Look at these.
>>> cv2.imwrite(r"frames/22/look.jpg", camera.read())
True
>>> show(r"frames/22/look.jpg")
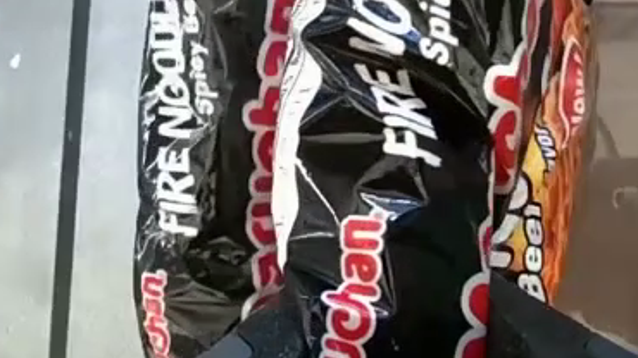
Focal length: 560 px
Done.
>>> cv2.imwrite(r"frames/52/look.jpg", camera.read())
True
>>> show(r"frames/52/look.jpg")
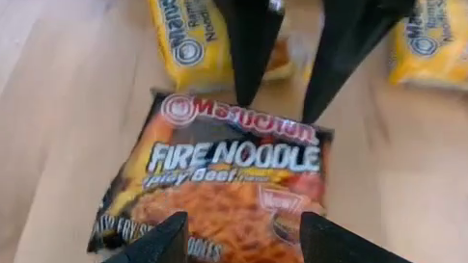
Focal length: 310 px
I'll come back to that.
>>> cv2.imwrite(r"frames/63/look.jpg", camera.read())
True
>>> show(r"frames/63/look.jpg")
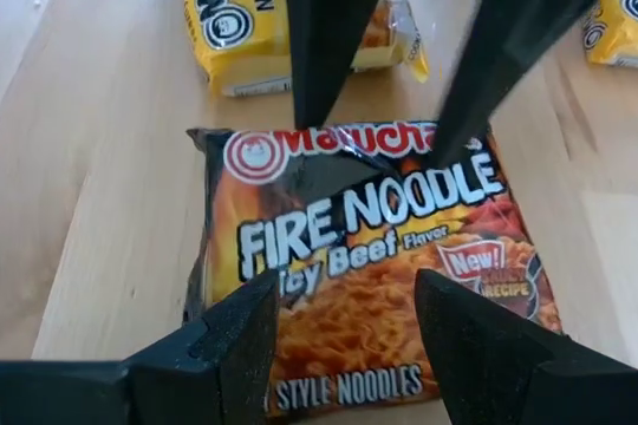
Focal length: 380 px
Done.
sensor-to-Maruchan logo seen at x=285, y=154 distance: 5.7 inches.
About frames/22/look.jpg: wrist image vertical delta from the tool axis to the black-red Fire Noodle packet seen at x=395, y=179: Up: 1.1 inches.
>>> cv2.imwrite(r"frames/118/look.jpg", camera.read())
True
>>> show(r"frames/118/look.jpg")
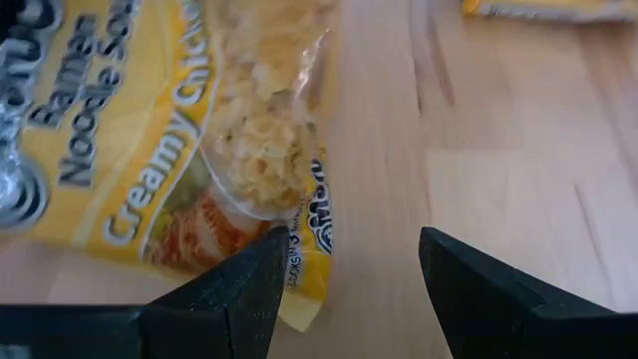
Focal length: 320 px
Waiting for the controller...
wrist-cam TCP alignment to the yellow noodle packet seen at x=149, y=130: Left: 2.6 inches, up: 1.4 inches.
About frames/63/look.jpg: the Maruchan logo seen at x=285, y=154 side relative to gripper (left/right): Left.
